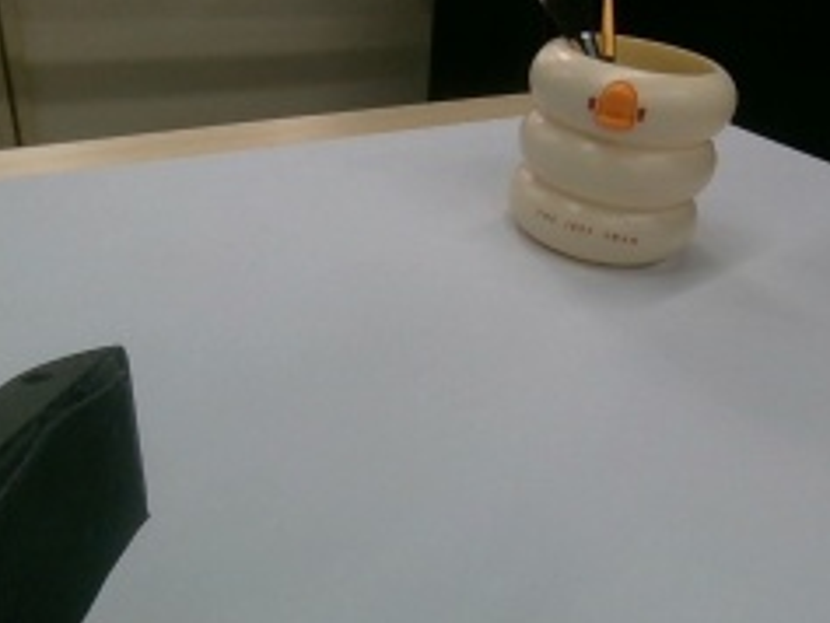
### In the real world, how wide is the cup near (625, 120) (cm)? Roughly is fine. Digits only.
10

